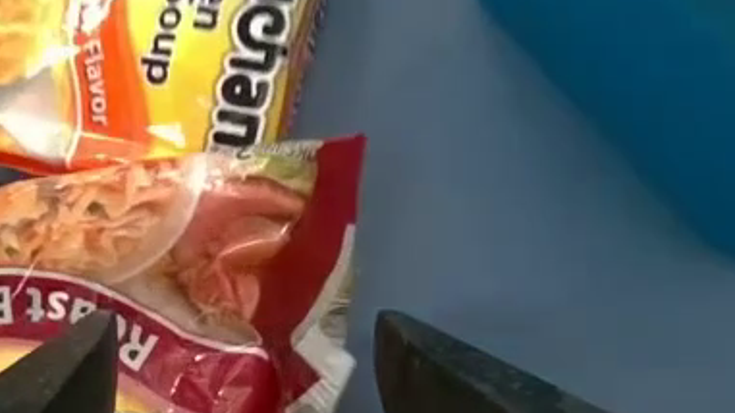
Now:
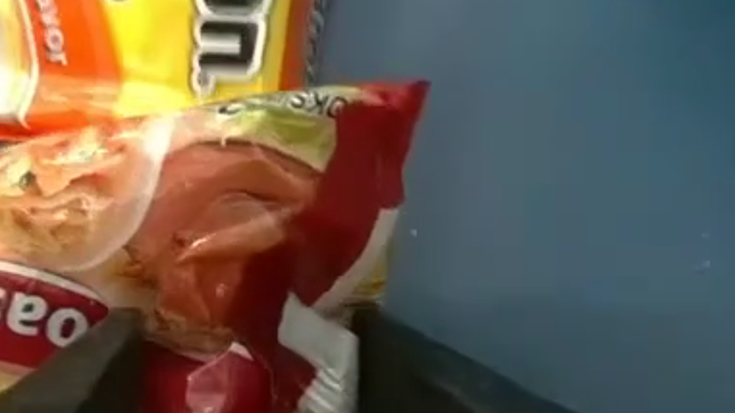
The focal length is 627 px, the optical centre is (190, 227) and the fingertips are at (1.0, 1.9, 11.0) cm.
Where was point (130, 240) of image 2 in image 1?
[172, 248]
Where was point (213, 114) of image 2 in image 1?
[232, 159]
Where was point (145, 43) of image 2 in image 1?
[173, 117]
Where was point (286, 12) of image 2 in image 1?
[279, 111]
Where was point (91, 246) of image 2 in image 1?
[142, 253]
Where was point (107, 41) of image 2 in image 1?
[142, 111]
